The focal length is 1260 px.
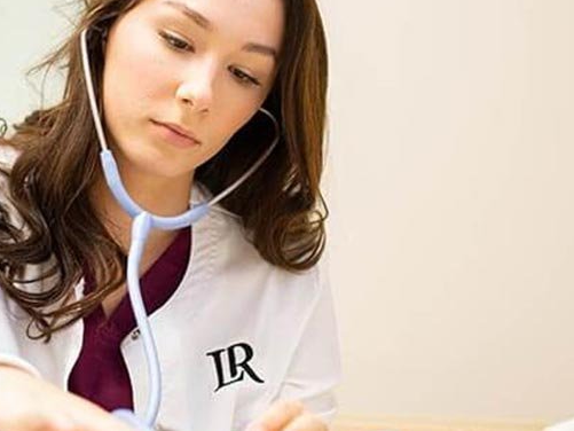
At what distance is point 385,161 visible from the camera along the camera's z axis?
2.05 m

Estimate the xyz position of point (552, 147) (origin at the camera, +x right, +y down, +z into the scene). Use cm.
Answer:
(42, -11, 203)

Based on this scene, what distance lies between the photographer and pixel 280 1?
57.1 inches

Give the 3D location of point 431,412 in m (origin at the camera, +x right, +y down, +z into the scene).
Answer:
(0.24, 0.32, 2.08)

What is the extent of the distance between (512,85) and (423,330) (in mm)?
421

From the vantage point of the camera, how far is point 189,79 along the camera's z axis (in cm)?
137

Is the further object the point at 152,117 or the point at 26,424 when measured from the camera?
the point at 152,117

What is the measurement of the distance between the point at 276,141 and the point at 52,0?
0.88 metres

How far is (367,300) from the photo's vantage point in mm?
2080

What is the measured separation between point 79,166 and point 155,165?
0.32 ft

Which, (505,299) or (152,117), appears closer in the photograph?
(152,117)

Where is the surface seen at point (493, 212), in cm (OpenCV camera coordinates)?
(33, 0, 204)

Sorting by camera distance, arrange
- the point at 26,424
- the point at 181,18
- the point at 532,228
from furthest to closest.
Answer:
the point at 532,228
the point at 181,18
the point at 26,424

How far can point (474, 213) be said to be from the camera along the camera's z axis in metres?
2.04

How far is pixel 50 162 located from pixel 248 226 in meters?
0.28

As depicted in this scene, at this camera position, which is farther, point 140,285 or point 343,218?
point 343,218

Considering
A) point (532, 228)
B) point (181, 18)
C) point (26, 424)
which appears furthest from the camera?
point (532, 228)

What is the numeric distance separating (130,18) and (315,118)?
0.27m

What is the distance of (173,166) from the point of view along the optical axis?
1423mm

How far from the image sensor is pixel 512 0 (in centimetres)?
203

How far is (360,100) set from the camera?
205 centimetres

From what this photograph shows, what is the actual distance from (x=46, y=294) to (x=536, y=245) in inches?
36.7

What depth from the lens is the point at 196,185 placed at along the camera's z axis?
63.7 inches
